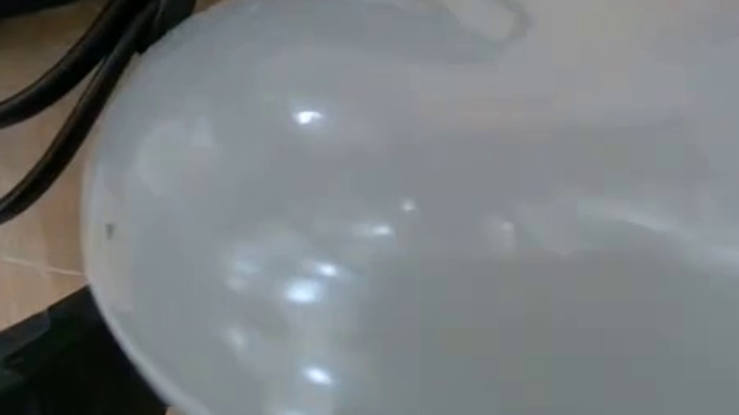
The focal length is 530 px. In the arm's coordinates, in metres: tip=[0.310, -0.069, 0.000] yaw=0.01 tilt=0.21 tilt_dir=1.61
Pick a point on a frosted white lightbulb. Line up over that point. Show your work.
Frosted white lightbulb: pixel (478, 185)
Where the gripper would land: (392, 264)
Offset right in the picture: about 0.007 m
Offset up in the picture: about 0.023 m
Picture right, in the arm's axes = (cos(yaw), sin(yaw)) = (cos(0.01), sin(0.01)) = (1.000, 0.010)
Picture up, in the arm's axes = (-sin(yaw), cos(yaw)) = (-0.010, 1.000)
Move = offset right * picture right + offset up * picture up = 0.007 * (1.000, 0.010) + 0.023 * (-0.010, 1.000) = (0.007, 0.023) m
Goal = tip + move = (0.310, -0.069) + (0.007, 0.023) = (0.317, -0.046) m
Distance to move = sqrt(0.007^2 + 0.023^2) = 0.024 m
Lined up already (within 0.02 m)? 0.024 >= 0.02, so no
